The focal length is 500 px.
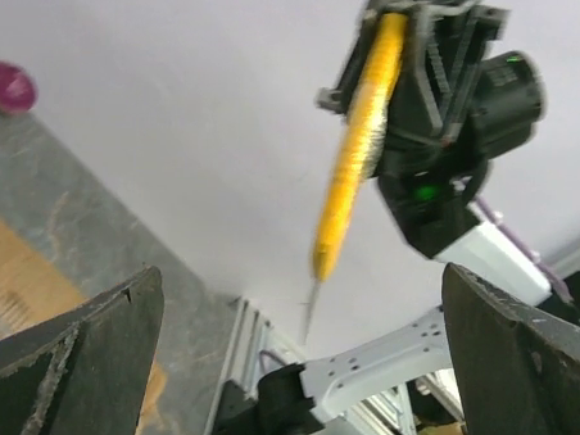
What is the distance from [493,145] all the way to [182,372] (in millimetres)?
509

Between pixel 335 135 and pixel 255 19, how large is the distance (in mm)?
211

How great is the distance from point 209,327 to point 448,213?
511mm

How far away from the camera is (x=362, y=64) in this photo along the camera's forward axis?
0.726 feet

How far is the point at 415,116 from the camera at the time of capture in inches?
9.72

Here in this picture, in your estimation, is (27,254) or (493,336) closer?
(493,336)

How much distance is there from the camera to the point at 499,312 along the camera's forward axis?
10.3 cm

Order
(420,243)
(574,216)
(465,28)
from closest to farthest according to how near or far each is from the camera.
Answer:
(465,28) → (420,243) → (574,216)

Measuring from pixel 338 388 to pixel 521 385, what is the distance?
1.725 feet

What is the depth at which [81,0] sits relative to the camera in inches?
29.07

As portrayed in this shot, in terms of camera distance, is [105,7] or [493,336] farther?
[105,7]

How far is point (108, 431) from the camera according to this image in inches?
4.29

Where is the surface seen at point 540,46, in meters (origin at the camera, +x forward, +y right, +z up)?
(0.715, 0.367, 0.250)

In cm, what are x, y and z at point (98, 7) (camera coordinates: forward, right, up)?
(74.0, -28.1, 30.9)

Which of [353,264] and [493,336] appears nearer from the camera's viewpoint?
[493,336]

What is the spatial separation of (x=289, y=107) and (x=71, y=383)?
0.724 metres

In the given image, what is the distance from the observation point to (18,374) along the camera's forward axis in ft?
0.251

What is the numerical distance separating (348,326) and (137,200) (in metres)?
0.447

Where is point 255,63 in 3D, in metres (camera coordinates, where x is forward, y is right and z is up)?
(0.762, -0.051, 0.233)

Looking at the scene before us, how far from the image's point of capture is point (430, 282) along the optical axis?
906 mm

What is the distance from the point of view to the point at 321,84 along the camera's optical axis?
0.769 metres

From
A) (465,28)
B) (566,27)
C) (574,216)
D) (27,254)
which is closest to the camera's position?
(465,28)

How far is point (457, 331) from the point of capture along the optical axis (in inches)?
5.18
